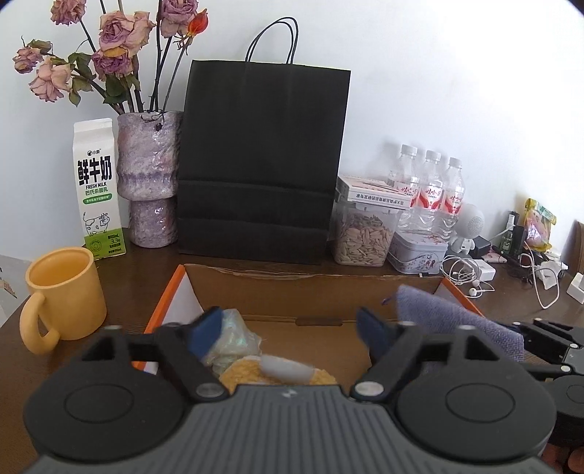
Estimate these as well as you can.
For this image, determine the depth of point <169, 24>. [inches]
Answer:
Roughly 9.6 inches
Looking at this photo, is point <163, 60> farther from the camera than point <469, 274>?
Answer:
No
Ranking point <398, 385> and point <483, 165> by distance from the camera, which comes out farther?
Answer:
Point <483, 165>
Taking point <117, 41> as the closer one, how much farther is point <305, 21>? [inches]
Answer:
Roughly 6.7 inches
What distance is there between point <398, 385> and point <483, 165>? [inches]
Answer:
Roughly 26.8 inches
What's the straight distance from point <469, 274> over to point <169, 24>? [inches]
Answer:
Roughly 26.0 inches
How far do you reckon point <305, 21> is from point <117, 41>? [inches]
Answer:
Roughly 13.5 inches
